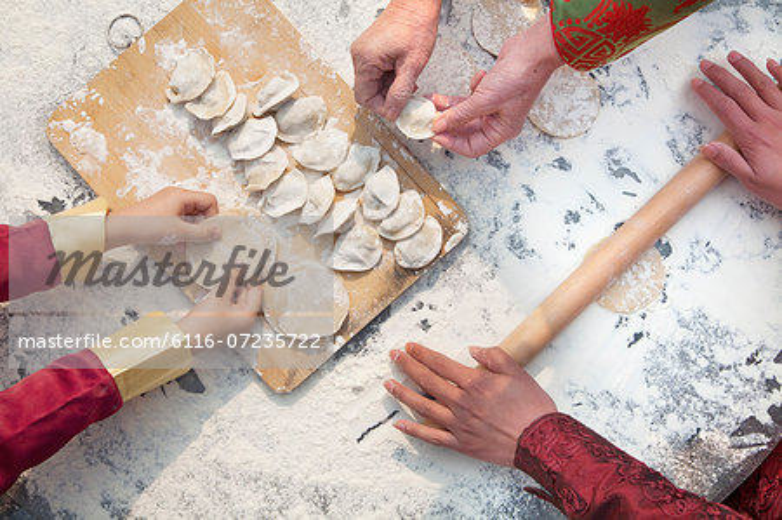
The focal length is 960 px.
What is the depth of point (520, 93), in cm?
92.6
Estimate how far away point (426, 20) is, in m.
0.96
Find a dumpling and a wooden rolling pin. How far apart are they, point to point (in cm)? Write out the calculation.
Dumpling: at (322, 150), depth ≈ 98.9 cm
Wooden rolling pin: at (614, 258), depth ≈ 97.9 cm
Gap across the image ≈ 31.8 cm
Depth gap = 98.9 - 97.9 = 1.0 cm
Total distance = sqrt(gap across the image^2 + depth gap^2) = sqrt(31.8^2 + 1.0^2) = 31.8 cm
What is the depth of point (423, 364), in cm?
98.6
